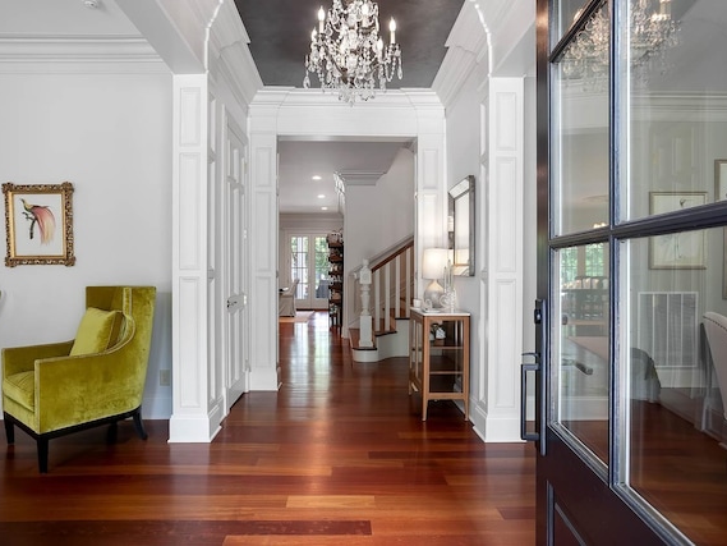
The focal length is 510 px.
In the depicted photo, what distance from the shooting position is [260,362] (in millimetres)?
4790

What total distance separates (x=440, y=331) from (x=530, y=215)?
1306 millimetres

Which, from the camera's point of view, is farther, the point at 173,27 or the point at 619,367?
the point at 173,27

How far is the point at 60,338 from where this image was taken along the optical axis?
3829mm

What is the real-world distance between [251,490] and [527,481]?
1.48 m

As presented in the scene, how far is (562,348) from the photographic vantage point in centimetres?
119

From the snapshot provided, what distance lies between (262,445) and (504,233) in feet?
6.94

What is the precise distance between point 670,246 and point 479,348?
9.44 ft

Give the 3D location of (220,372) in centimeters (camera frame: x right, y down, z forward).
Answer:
(-106, 74, 373)

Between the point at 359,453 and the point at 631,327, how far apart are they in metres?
2.49

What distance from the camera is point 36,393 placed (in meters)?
2.84

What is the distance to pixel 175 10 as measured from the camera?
2727mm

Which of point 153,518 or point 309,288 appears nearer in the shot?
point 153,518

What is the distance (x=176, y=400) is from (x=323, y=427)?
1033 mm

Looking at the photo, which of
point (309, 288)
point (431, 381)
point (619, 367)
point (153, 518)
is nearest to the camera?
point (619, 367)

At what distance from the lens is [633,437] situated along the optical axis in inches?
36.1

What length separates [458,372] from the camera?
13.2ft

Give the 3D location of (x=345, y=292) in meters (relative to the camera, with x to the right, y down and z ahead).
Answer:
(-0.31, 0.33, 8.77)

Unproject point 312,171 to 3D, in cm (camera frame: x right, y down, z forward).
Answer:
(-87, -171, 859)

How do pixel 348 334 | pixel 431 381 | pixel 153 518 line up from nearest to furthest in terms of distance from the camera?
pixel 153 518
pixel 431 381
pixel 348 334

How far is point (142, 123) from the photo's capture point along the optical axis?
381cm

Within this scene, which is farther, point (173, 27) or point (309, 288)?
point (309, 288)

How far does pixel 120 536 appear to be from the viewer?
216 cm
